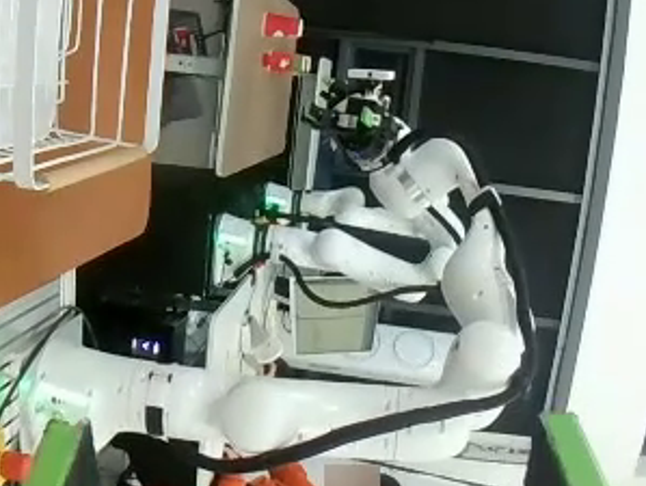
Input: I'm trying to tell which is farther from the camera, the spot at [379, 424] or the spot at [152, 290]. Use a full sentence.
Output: Of the spot at [379, 424] and the spot at [152, 290], the one with the larger depth is the spot at [152, 290].
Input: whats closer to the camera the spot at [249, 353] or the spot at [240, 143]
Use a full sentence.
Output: Of the spot at [240, 143] and the spot at [249, 353], the one nearer the lens is the spot at [240, 143].
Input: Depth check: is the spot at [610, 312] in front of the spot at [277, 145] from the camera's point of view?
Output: No.
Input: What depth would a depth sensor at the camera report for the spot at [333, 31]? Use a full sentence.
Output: The distance between the camera and the spot at [333, 31] comes out to 501 centimetres.
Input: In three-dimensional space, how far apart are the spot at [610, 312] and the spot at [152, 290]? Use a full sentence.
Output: The actual distance between the spot at [610, 312] and the spot at [152, 290] is close to 345 centimetres.
